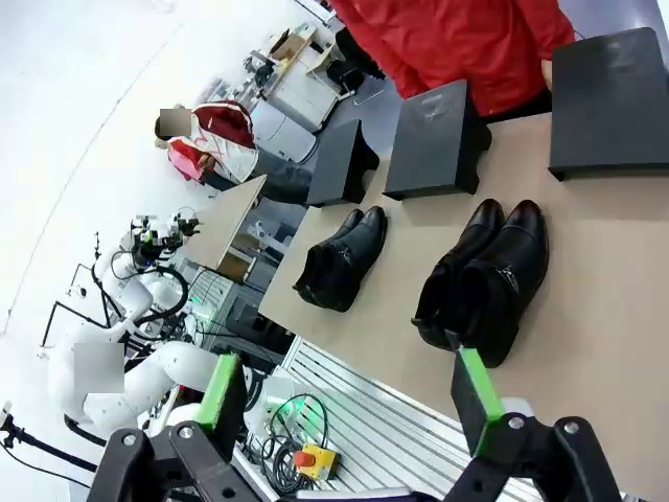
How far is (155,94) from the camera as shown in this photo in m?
4.280

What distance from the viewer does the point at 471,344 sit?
47.0 centimetres

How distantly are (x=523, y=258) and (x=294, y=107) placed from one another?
4551 millimetres

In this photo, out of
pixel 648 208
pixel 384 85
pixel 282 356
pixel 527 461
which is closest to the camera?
pixel 527 461

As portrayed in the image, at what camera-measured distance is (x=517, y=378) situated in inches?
18.00

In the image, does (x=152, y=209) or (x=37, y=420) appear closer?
(x=37, y=420)

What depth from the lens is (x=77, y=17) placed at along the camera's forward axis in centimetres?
349.8

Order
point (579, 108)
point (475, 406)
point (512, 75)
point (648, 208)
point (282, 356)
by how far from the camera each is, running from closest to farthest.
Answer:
point (475, 406) → point (648, 208) → point (579, 108) → point (512, 75) → point (282, 356)

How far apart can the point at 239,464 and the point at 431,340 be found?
2.590 feet

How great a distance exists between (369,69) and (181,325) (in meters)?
3.271

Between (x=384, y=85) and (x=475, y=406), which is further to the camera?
(x=384, y=85)

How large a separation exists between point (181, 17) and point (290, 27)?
166.0cm

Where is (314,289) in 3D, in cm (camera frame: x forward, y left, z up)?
(83.3, 4.7, -6.7)

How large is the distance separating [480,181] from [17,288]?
4956 mm

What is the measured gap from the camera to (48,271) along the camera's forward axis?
3.652 m

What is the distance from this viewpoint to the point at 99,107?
3.921 m

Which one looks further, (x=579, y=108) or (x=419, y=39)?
(x=419, y=39)

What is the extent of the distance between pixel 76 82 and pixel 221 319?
4146 mm

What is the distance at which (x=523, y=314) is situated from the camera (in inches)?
19.46

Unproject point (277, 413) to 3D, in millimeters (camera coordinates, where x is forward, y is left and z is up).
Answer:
(988, 161, -431)

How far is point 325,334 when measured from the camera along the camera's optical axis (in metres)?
0.863

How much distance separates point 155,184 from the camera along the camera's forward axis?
4406mm

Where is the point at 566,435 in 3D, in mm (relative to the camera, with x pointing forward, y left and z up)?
(86, -66, -51)
